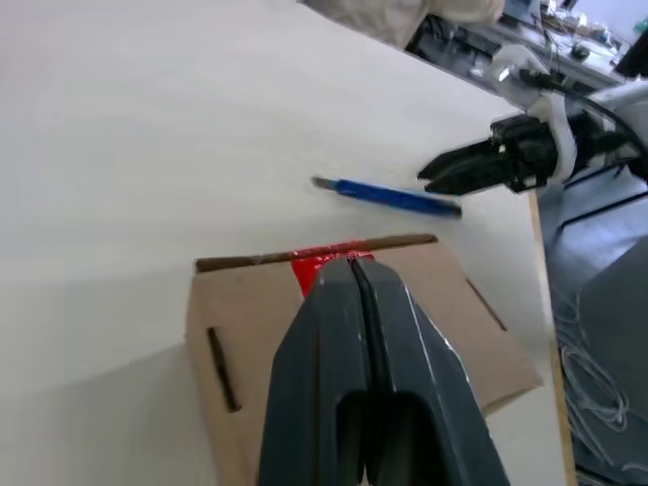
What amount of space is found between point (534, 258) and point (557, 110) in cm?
12.5

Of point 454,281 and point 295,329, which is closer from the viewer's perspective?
point 295,329

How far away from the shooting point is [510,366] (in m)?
0.180

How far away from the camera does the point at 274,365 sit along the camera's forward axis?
0.066 metres

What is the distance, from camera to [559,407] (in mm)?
257

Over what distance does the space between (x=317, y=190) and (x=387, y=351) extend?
27.2 cm

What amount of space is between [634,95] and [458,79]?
0.386 metres

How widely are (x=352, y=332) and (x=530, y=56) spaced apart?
1.080 ft

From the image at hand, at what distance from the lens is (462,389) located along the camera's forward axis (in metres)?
0.061

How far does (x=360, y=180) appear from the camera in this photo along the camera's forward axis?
13.80 inches

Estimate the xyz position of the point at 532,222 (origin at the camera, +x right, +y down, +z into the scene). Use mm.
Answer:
(202, -22, 384)

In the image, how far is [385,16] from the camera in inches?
32.86

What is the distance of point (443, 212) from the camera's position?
35.2cm

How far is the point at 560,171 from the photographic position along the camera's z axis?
0.305m

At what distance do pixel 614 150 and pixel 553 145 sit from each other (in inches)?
2.03

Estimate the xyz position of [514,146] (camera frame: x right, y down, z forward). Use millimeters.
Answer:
(148, -76, 307)

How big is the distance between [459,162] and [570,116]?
3.41 inches

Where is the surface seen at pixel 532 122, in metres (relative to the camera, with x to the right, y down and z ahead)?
(0.163, -0.096, 0.309)

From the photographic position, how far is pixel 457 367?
6.3 centimetres
